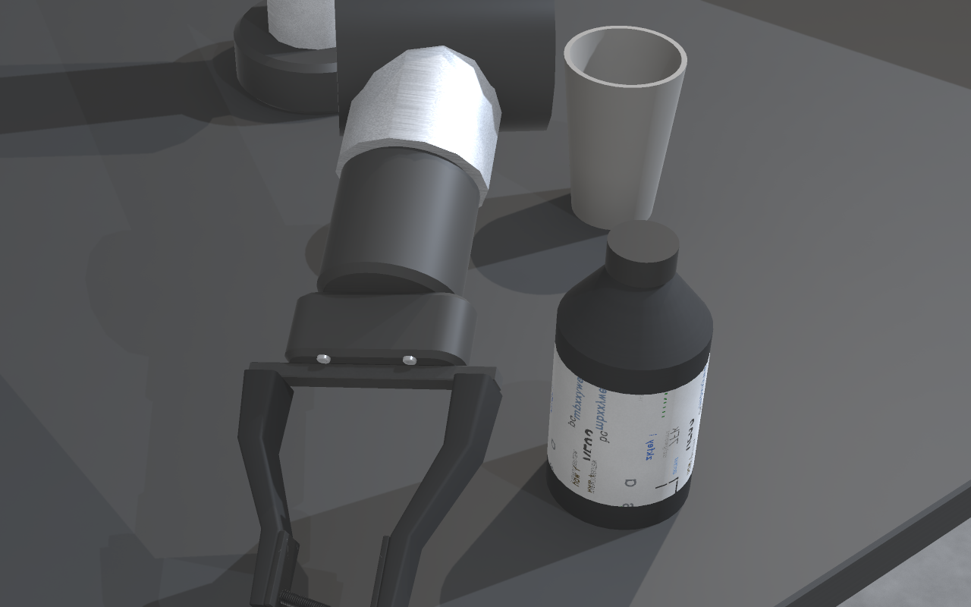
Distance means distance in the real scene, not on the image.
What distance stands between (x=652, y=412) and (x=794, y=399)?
0.14 meters

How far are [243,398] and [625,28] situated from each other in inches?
15.10

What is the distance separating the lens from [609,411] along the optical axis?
691 mm

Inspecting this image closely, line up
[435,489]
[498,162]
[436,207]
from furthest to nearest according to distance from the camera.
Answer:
[498,162] > [436,207] > [435,489]

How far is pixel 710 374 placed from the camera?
819mm

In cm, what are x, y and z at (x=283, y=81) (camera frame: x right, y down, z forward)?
(-12.3, -13.5, 98.6)

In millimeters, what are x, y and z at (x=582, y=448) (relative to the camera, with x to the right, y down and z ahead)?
(42, 64, 711)

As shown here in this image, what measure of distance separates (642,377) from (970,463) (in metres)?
0.20

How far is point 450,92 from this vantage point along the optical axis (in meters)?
0.63

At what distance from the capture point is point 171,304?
2.793 feet

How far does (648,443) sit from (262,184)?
33.7cm

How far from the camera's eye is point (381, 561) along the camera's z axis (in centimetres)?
55.9

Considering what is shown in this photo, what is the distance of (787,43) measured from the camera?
1.08m

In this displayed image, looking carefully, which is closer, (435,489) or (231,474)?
(435,489)

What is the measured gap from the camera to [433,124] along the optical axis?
0.62 meters

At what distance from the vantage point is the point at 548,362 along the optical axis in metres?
0.82

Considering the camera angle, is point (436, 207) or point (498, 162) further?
point (498, 162)

